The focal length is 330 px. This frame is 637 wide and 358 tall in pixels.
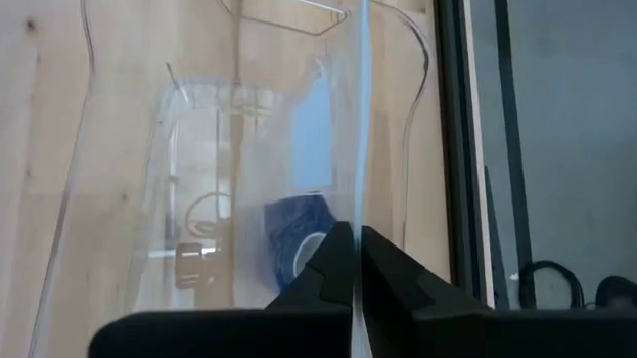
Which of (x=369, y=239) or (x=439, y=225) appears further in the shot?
(x=439, y=225)

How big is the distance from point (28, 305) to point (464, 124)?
13.55 inches

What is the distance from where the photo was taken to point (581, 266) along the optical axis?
1414mm

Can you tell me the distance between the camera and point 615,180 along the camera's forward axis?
1.533 m

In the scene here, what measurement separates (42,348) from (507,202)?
1.511m

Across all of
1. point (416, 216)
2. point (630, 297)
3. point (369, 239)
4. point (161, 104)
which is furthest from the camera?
point (630, 297)

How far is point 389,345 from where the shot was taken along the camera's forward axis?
0.222ft

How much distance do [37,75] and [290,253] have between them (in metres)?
0.214

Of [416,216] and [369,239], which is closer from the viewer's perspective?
[369,239]

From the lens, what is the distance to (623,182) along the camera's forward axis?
1.543 meters

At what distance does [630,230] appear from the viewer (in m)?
1.512

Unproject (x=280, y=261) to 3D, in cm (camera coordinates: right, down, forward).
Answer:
(-2.8, 6.1, 24.6)

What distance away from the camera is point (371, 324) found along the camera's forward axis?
0.080 metres

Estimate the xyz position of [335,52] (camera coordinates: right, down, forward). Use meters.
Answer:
(0.015, -0.108, 0.282)

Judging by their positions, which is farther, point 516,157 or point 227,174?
point 516,157

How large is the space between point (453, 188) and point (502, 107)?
1380 mm

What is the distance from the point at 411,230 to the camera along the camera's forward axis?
277 millimetres

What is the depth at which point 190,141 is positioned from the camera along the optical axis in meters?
0.244

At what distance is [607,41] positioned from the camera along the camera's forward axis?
5.402ft

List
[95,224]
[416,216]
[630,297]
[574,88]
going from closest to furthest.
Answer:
[95,224]
[416,216]
[630,297]
[574,88]

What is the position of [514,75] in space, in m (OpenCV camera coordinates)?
(0.890, -0.470, 1.479)

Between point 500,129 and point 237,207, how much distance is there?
4.801 ft

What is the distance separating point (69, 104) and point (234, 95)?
0.112m
